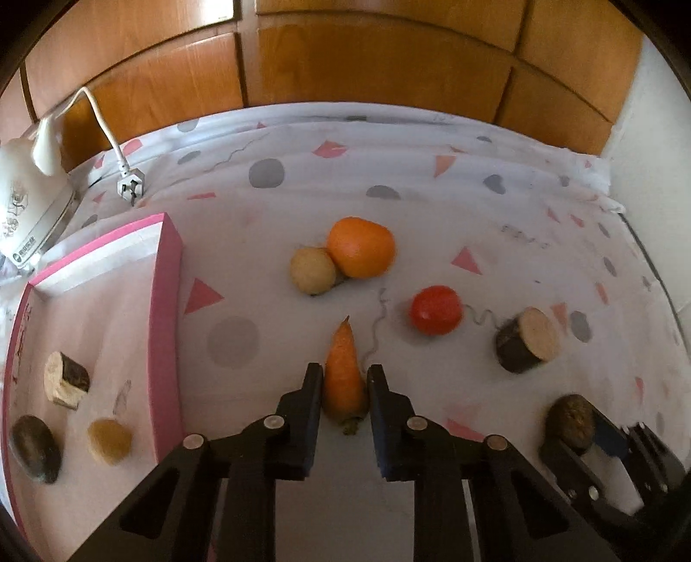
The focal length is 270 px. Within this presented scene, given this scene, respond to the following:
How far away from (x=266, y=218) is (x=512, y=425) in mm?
211

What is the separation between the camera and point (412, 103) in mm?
290

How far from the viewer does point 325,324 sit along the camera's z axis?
14.3cm

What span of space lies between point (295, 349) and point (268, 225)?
0.311ft

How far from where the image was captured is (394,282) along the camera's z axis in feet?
0.533

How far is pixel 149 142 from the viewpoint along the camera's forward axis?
0.224 metres

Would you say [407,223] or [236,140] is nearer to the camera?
[407,223]

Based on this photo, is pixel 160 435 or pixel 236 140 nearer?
pixel 160 435

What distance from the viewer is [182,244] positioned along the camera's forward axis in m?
0.159

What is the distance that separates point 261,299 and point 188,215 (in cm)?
10.0

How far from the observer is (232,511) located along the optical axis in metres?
0.042

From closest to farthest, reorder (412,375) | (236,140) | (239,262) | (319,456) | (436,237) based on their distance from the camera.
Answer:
(319,456) < (412,375) < (239,262) < (436,237) < (236,140)

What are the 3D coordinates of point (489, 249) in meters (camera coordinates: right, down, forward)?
(0.117, -0.041, 0.187)

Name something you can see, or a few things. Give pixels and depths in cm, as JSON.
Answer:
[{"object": "patterned tablecloth", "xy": [497, 225], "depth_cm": 20.5}, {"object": "carrot", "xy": [343, 376], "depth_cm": 11.2}]

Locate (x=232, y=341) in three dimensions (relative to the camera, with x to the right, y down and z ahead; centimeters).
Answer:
(-5.9, 2.2, 13.2)

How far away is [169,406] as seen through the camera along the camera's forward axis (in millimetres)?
95

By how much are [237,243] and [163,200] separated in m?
0.092

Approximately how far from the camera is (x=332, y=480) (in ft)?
0.327
